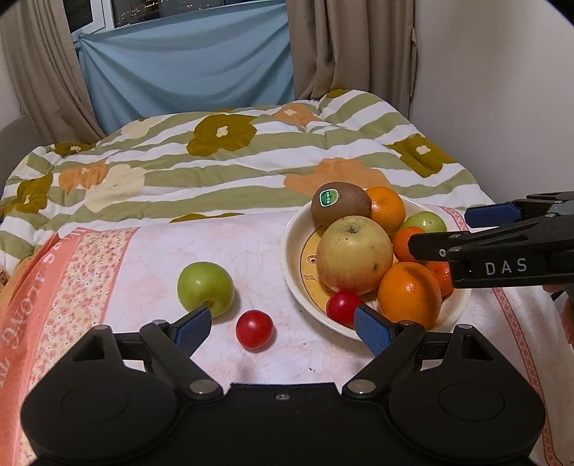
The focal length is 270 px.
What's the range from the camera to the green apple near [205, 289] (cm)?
22.0
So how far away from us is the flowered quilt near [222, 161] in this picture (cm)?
77.2
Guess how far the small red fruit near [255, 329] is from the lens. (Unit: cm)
21.3
